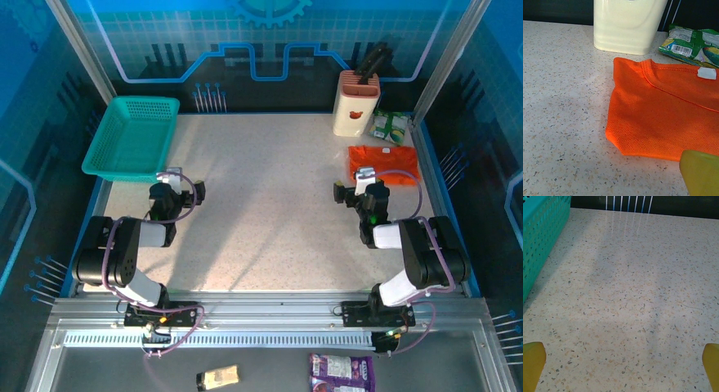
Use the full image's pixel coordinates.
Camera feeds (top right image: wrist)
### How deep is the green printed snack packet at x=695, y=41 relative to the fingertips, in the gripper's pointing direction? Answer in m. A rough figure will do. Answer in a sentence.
Looking down the gripper's axis, the fingertips are behind the green printed snack packet at x=695, y=41 by 0.27 metres.

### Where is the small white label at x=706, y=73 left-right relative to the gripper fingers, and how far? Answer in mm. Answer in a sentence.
The left/right displacement of the small white label at x=706, y=73 relative to the tool tip is 153 millimetres right.

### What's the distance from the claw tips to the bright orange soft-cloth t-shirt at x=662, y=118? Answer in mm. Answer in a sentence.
Measured at the fingertips, my distance to the bright orange soft-cloth t-shirt at x=662, y=118 is 114 millimetres.

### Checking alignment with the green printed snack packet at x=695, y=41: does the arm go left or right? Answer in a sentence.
To center on the green printed snack packet at x=695, y=41, the arm must translate right.

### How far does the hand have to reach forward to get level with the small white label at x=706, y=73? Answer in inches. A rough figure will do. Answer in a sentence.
Along the tool axis, the small white label at x=706, y=73 sits beyond the tool tip by 6 inches.

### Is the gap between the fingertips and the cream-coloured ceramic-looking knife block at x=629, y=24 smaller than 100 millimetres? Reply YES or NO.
NO

